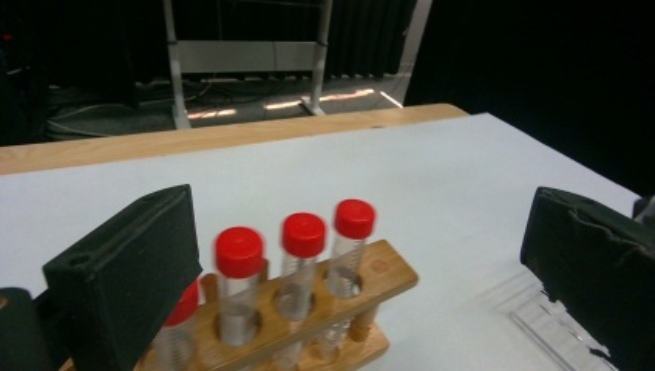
From the viewpoint, the spot at column 217, row 67 is farther than the spot at column 210, row 163 by approximately one hundred twenty-four centimetres.
The depth of the spot at column 82, row 30 exceeds that of the wooden rack near column 308, row 308 by one hundred twenty-four centimetres.
The distance from the camera to the spot at column 221, row 249 comes out to thirteen centimetres.
From the viewpoint of this photo, the spot at column 261, row 201 is thirty-six centimetres away.
